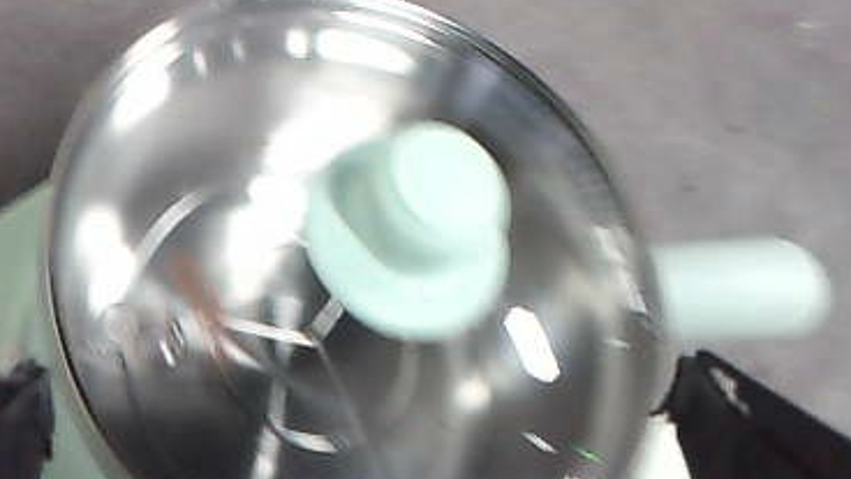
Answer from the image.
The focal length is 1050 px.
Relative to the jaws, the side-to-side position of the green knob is 0.8 cm right.
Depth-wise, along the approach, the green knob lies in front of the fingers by 9.7 cm.
